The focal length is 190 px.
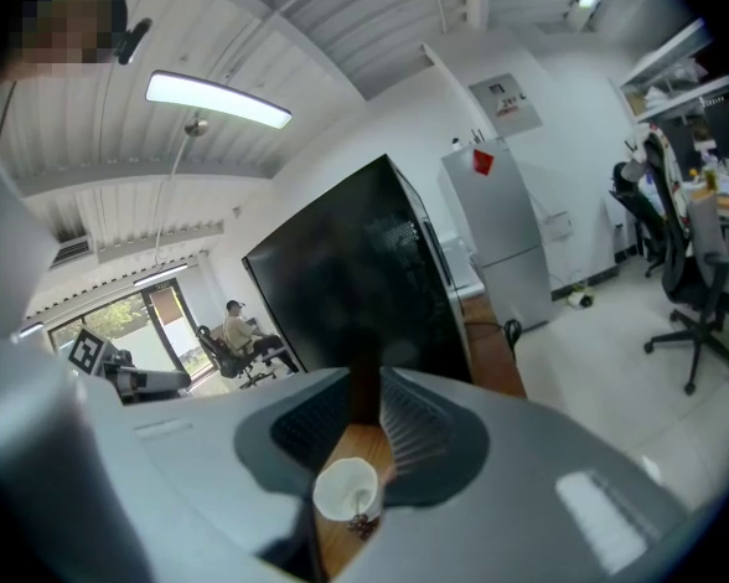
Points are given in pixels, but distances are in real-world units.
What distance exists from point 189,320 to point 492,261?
563.9 cm

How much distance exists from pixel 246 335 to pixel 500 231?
301.0 centimetres

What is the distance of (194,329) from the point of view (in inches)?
137.56

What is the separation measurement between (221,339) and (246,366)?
1.570 feet

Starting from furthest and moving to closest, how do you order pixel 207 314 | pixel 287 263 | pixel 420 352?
pixel 207 314, pixel 287 263, pixel 420 352

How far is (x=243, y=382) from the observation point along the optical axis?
2.637 meters

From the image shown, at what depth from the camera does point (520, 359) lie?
108.1cm

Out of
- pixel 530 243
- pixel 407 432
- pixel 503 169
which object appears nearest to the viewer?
pixel 407 432

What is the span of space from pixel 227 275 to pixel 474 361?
177.57 inches

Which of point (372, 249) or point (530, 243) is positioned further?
point (530, 243)

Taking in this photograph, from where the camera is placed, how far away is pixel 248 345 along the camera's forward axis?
7.392ft

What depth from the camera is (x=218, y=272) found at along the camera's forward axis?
364.1 centimetres

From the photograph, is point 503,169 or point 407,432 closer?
point 407,432

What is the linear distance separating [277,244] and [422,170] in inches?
72.16

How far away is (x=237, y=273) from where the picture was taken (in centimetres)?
330.7

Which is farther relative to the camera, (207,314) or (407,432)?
(207,314)

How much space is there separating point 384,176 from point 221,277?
15.671 ft

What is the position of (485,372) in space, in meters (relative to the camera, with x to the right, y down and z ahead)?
(0.296, 0.203, 0.397)

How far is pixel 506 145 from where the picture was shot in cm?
88.7

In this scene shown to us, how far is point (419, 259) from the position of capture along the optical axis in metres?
0.229

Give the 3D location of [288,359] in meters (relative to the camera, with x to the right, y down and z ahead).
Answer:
(-0.587, 0.529, 1.346)

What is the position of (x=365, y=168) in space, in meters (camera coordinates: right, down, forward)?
(0.001, -0.159, 0.212)

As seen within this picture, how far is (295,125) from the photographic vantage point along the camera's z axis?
164.4cm
